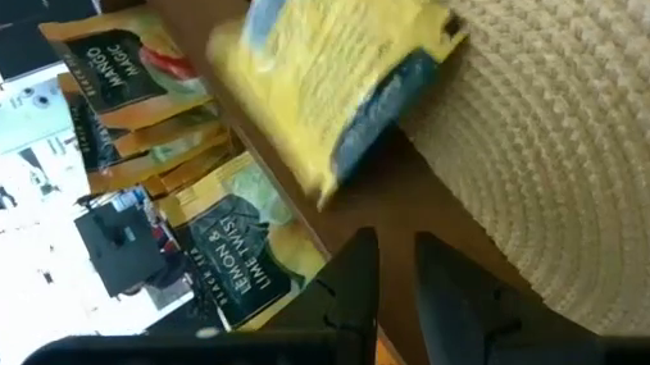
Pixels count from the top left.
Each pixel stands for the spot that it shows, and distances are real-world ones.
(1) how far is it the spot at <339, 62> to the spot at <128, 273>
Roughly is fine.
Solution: about 341cm
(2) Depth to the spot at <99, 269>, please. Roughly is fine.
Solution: about 310cm
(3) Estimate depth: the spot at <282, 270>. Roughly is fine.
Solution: about 15cm
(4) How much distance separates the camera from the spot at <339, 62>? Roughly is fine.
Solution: about 12cm
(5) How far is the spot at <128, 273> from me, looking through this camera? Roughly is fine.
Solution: about 314cm
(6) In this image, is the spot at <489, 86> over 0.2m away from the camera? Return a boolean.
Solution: false
